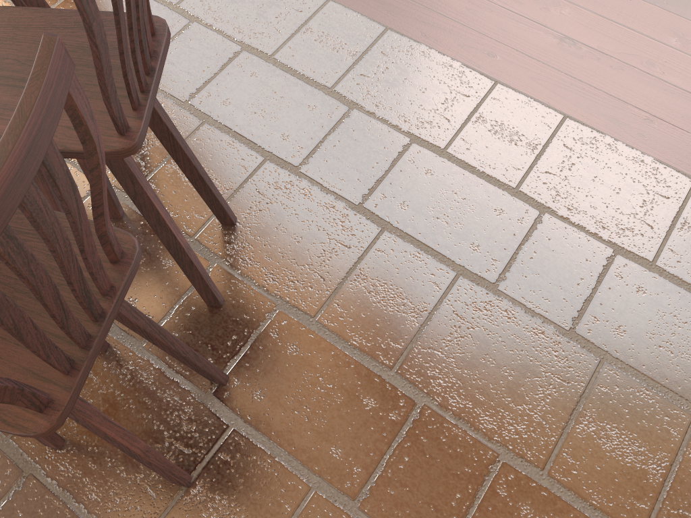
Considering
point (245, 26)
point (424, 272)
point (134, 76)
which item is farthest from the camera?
point (245, 26)

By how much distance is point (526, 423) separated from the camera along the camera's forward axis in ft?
5.85

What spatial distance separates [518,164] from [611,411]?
3.01ft

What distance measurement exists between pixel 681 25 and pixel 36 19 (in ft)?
8.09

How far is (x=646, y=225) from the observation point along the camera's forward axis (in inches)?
82.3

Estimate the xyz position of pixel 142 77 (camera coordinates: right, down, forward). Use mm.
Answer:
(-412, -367, 1211)

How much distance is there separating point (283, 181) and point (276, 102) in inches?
14.7

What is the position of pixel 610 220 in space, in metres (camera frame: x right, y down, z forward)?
(0.93, -0.14, 2.10)

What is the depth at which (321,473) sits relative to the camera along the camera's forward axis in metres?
1.72

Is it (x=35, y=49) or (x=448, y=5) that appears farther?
(x=448, y=5)

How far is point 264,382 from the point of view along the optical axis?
184cm

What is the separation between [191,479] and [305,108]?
138cm

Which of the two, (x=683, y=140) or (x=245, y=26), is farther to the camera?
(x=245, y=26)

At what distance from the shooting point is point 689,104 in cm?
233

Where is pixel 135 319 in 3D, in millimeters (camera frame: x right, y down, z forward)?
(-451, 130, 1288)

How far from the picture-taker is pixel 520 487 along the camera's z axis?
170 centimetres

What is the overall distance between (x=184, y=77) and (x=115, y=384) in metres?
1.24

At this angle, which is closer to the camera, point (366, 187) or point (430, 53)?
point (366, 187)

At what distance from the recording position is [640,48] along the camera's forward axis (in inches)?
97.0

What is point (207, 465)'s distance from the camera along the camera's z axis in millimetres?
1726

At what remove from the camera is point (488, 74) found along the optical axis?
2.40m

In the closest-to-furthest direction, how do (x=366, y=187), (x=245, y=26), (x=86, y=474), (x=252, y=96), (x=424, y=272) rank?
(x=86, y=474) → (x=424, y=272) → (x=366, y=187) → (x=252, y=96) → (x=245, y=26)

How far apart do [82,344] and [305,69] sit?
1711 mm
